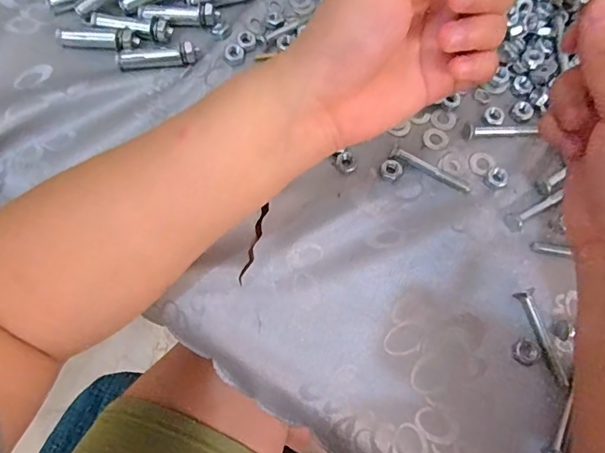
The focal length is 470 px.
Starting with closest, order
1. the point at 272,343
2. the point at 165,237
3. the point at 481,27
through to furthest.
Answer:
the point at 481,27 → the point at 165,237 → the point at 272,343

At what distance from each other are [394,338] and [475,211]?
95mm

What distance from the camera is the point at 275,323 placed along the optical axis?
0.862 feet

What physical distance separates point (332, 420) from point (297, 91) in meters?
0.172

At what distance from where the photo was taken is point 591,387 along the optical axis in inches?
8.25

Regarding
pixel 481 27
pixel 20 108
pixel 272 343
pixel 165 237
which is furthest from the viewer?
pixel 20 108

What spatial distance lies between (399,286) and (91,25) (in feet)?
0.878

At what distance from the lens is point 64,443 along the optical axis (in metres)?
0.498

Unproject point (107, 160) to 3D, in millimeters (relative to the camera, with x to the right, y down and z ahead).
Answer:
(-94, -32, 224)

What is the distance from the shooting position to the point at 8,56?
31.1 cm

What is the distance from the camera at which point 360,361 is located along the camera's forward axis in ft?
0.841

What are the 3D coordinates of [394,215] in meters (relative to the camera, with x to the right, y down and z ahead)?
(0.057, -0.006, 0.286)

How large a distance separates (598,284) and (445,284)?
8.4 cm

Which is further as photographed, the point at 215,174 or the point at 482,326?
the point at 482,326

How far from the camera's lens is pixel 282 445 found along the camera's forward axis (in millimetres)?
493

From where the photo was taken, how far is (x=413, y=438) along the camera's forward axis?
0.246 metres

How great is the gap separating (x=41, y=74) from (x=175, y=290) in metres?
0.175

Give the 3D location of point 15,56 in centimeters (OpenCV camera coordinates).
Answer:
(-19.2, -11.4, 31.2)

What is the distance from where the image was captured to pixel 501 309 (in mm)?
270

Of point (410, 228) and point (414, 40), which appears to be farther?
point (410, 228)

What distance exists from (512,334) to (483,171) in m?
0.102

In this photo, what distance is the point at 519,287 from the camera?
27.4 cm

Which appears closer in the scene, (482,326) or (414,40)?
(414,40)
